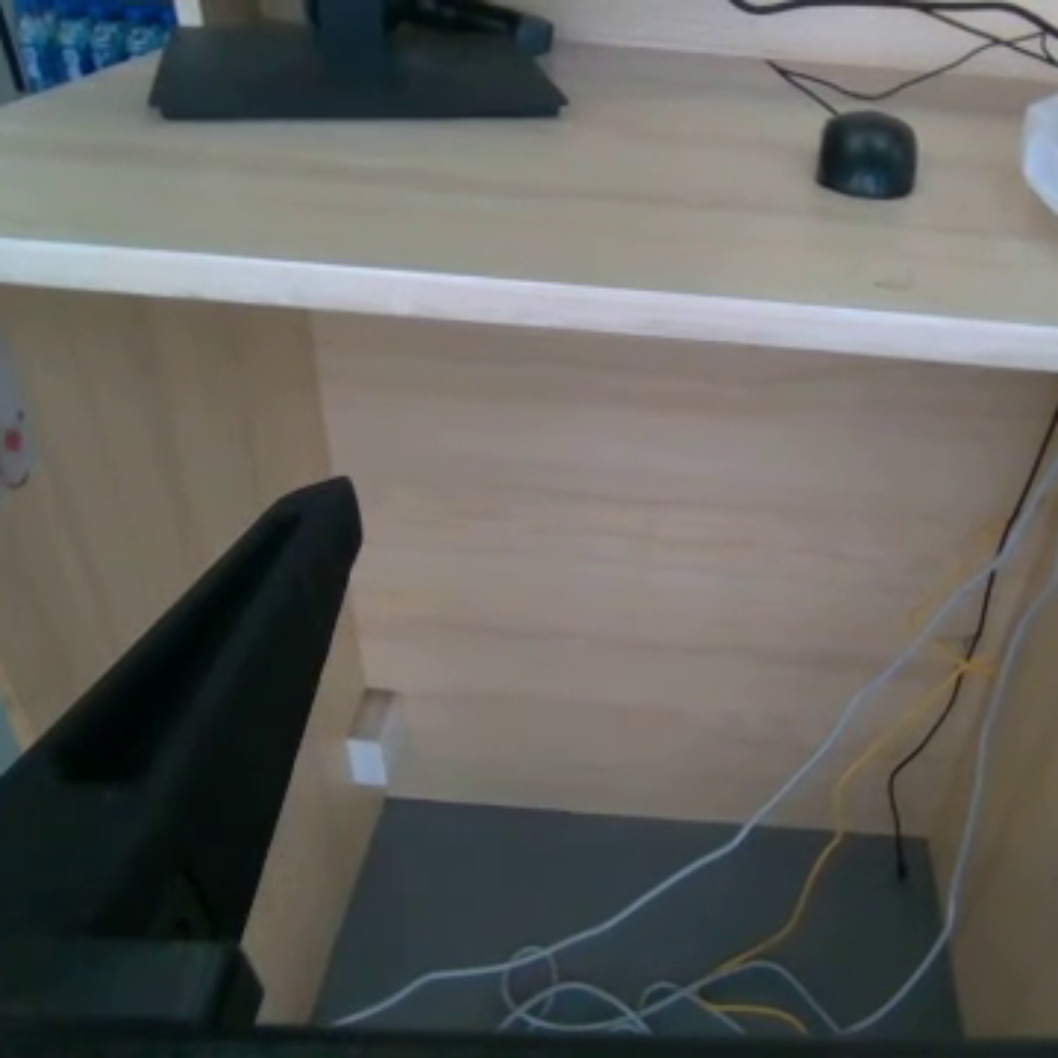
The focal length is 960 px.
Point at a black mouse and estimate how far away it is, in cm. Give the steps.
Position in the image: (871, 145)
Opposite edges: (821, 149), (917, 161)
Size in pixels = sqrt((917 - 821)^2 + (161 - 149)^2) = 97 px
Real size: about 5.2 cm
Depth = focal length * real size / size in pixels = 960 * 5.2 / 97 = 51.5 cm
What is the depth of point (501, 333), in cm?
90.7
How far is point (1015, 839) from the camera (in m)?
1.059
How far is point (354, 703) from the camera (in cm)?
118.9
